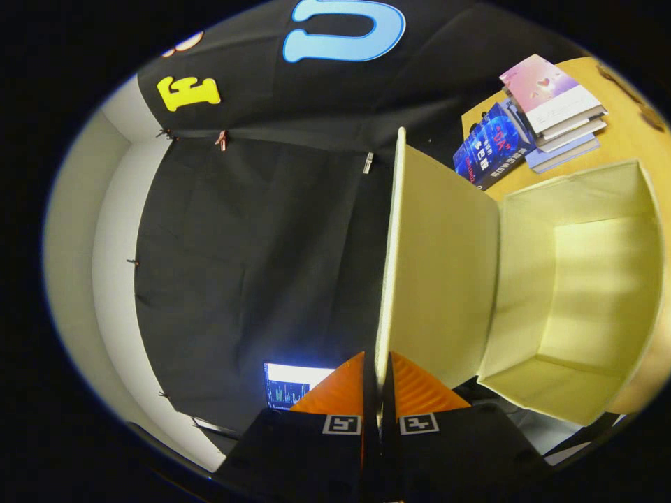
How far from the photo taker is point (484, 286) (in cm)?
19.8

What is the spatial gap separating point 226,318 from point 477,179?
3.504ft

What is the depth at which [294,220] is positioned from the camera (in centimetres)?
94.5

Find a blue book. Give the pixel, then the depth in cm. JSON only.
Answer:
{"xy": [492, 144], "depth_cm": 36.9}

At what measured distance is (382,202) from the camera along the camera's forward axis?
963 mm

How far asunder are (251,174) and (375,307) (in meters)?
0.872

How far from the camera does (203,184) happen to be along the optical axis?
0.934 m

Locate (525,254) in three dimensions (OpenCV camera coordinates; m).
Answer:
(0.235, 0.002, 0.216)

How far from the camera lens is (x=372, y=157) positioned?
958 mm

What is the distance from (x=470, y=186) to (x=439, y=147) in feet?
2.818

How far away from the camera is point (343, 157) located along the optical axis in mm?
973

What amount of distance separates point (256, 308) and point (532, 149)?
1063 mm

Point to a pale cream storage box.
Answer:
(598, 293)

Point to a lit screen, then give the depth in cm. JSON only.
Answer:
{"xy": [291, 384], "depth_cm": 76.3}

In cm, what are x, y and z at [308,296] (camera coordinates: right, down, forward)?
(-11.4, 20.9, 92.1)

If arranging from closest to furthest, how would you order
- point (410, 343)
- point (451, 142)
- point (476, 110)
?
point (410, 343), point (476, 110), point (451, 142)

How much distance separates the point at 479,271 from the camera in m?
0.192

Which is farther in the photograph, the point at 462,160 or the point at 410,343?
the point at 462,160

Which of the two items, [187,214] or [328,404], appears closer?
[328,404]

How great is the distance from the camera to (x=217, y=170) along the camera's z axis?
37.18 inches
